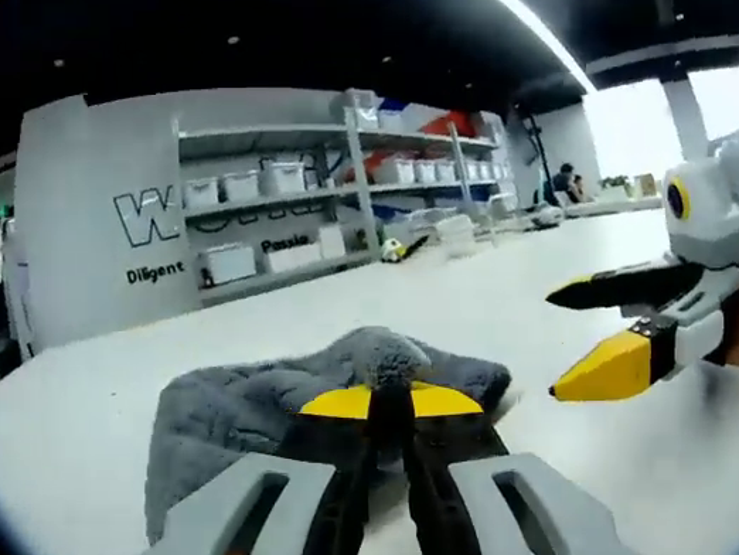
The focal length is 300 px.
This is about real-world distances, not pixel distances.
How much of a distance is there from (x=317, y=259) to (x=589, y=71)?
5.041 meters

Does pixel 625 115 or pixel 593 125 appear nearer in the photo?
pixel 625 115

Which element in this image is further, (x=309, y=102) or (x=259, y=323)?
(x=309, y=102)

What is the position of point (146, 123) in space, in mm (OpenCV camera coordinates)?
(-2041, -1299, 1878)

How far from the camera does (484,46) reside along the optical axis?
2458mm

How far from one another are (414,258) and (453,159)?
342.6 centimetres

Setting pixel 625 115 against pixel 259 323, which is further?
pixel 625 115

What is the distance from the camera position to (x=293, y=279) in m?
2.418

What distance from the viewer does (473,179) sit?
3.559 m

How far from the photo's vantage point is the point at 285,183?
2.116 meters

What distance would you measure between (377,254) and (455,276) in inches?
74.31

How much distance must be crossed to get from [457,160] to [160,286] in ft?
11.006

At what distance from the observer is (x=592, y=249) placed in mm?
578

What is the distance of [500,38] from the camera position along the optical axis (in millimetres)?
2308

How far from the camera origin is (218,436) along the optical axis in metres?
0.151

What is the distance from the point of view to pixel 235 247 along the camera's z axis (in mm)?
2110

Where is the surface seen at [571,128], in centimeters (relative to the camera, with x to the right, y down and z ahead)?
(363.1, -263.4, 403.3)

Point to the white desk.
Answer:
[71, 452]
